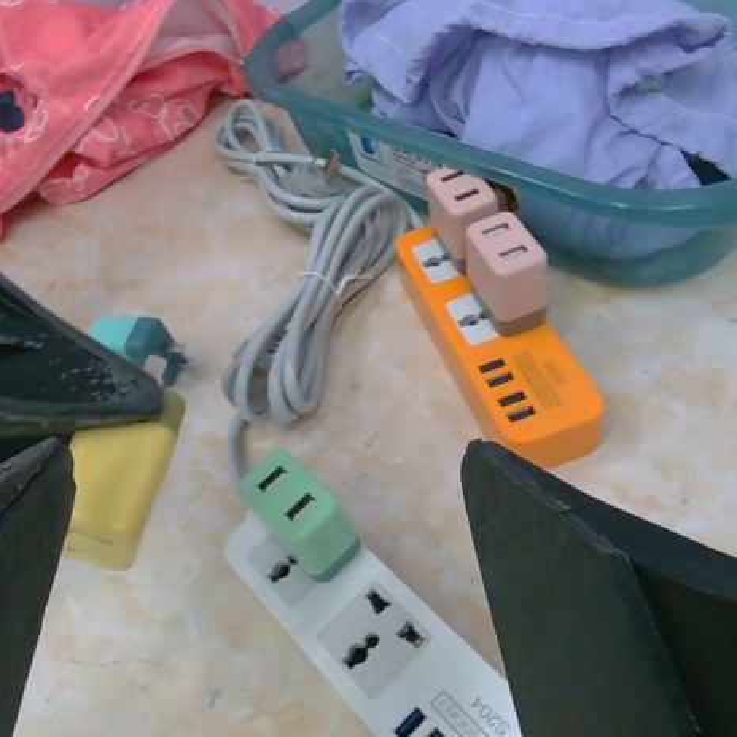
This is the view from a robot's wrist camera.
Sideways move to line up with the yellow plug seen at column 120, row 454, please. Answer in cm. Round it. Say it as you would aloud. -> Left by four centimetres
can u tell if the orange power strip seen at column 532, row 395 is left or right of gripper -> Right
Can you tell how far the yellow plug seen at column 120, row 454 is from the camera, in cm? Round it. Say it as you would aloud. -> Eighteen centimetres
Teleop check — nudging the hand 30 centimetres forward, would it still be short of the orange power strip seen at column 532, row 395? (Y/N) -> N
